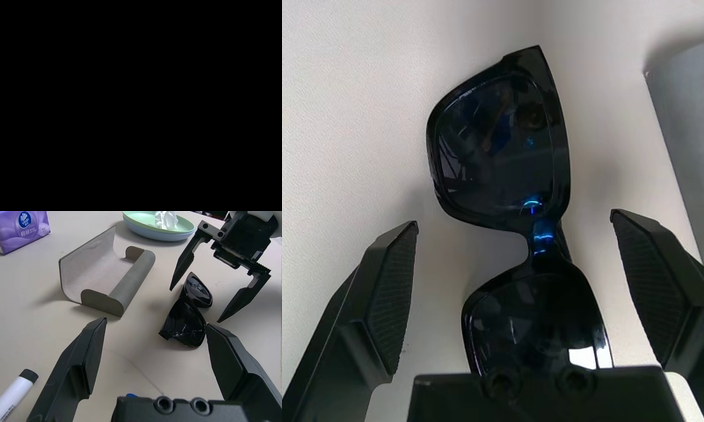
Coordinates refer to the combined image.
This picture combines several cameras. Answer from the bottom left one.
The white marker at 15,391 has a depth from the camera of 0.132 m.
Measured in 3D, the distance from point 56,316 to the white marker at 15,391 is 0.096 m.
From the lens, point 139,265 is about 0.270 m away.
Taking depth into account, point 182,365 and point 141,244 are 0.300 m apart.
